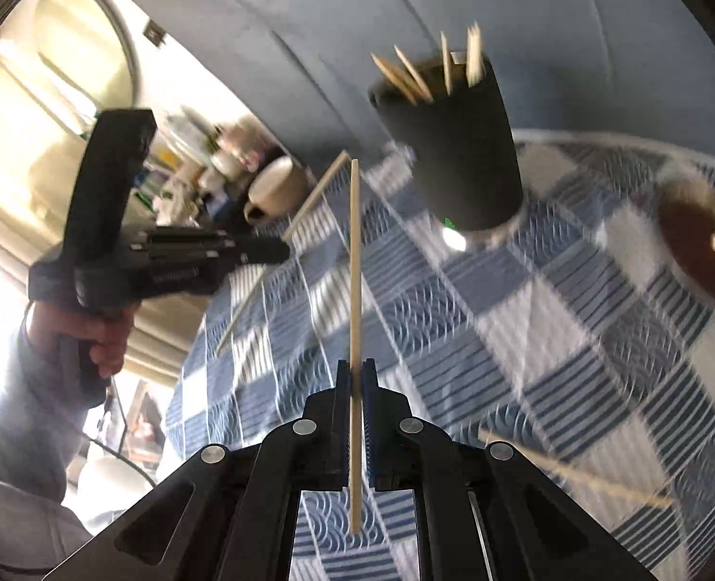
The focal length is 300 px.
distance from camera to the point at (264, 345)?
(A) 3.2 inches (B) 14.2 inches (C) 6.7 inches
(B) 14.2 inches
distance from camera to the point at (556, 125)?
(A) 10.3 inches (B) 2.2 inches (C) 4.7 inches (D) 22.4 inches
(A) 10.3 inches
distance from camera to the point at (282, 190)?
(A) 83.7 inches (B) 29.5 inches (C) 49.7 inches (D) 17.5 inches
(D) 17.5 inches
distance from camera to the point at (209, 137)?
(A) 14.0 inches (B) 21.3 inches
(B) 21.3 inches
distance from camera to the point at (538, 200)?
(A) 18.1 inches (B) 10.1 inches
(B) 10.1 inches
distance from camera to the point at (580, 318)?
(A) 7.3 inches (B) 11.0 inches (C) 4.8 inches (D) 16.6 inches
(A) 7.3 inches
